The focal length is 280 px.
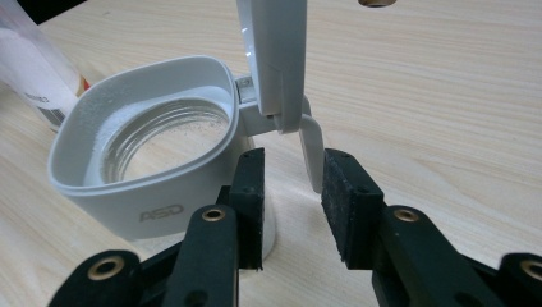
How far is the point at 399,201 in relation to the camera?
184 mm

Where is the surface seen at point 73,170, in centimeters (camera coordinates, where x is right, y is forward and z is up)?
(-7.9, 11.1, -0.7)

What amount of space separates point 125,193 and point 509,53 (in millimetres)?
344

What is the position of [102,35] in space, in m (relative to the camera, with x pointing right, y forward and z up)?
(-0.261, 0.429, 0.185)

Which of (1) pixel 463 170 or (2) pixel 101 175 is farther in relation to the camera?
(1) pixel 463 170

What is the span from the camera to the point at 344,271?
6.34 inches

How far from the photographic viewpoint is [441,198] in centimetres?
18.1

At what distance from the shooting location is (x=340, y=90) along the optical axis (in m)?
0.265

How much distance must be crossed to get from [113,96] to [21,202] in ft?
0.585

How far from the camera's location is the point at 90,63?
0.376 m

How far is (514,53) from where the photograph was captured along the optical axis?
0.862 feet

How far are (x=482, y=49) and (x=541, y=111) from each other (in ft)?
0.305

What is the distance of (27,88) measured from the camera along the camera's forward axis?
20.5 centimetres

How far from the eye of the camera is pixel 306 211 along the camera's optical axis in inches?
7.44

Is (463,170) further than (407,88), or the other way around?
(407,88)

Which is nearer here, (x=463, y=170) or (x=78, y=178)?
(x=78, y=178)

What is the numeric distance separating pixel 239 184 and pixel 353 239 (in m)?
0.036

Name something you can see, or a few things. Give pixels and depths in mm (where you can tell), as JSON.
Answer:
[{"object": "lid", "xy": [275, 51]}, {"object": "jar", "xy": [147, 186], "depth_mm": 98}]
